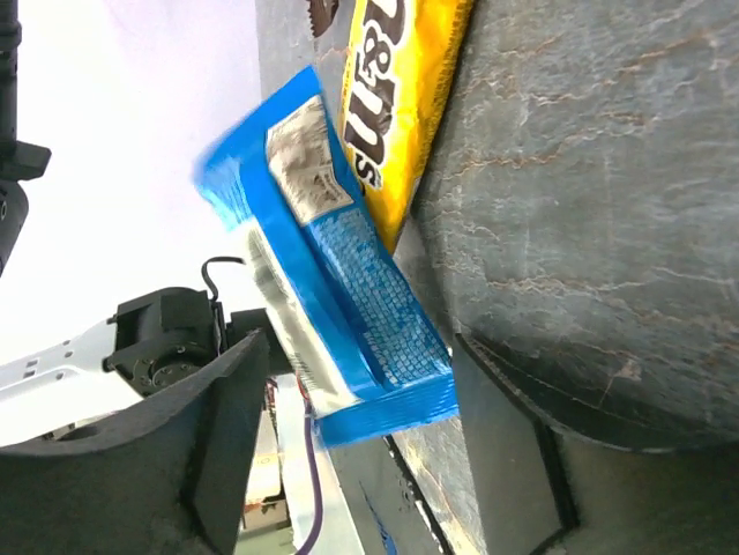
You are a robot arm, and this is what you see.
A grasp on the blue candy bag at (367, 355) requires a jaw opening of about 46 millimetres.
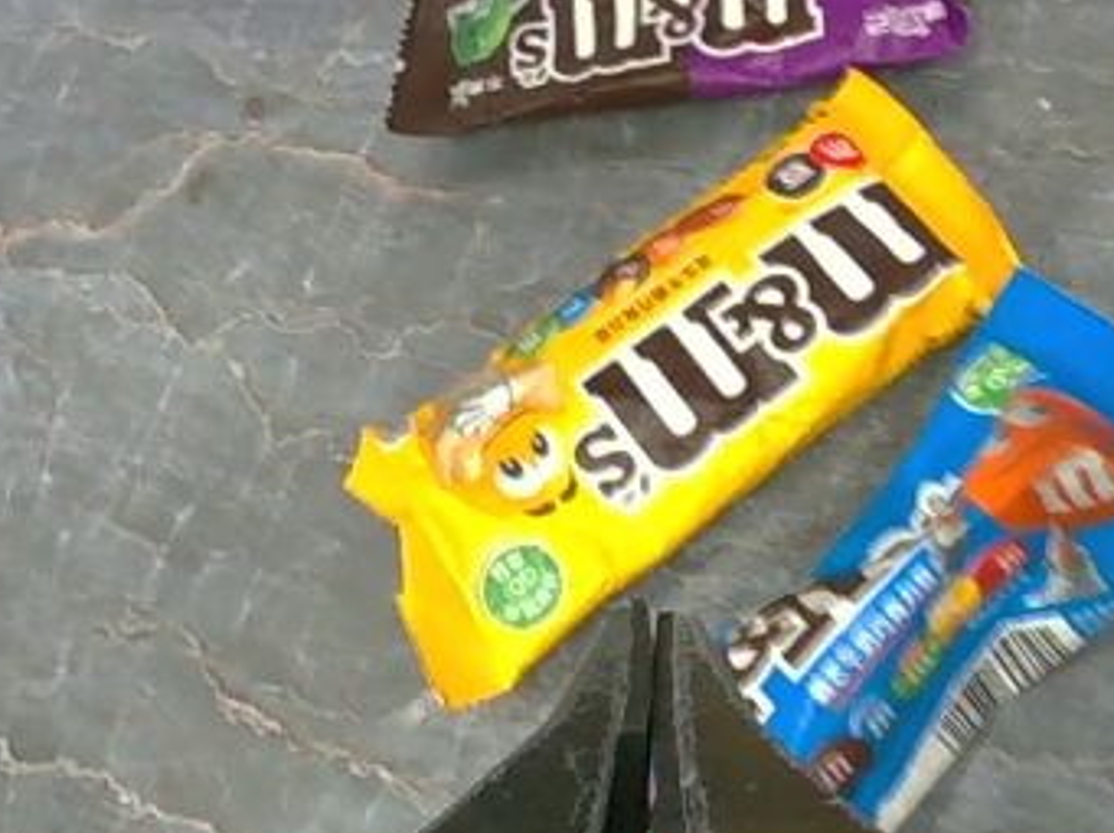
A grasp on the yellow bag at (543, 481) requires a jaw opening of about 50 millimetres.
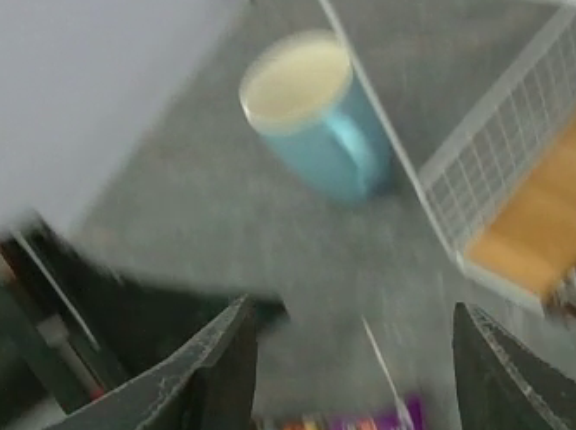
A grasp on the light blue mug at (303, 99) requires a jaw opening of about 73 millimetres.
